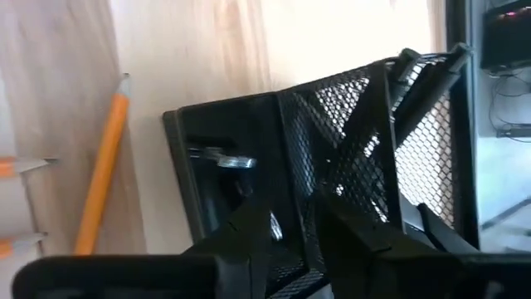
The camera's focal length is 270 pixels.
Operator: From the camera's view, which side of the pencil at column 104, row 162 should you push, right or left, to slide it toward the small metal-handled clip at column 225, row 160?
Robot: Left
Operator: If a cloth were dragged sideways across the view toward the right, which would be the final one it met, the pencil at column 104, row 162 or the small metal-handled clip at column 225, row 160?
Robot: The small metal-handled clip
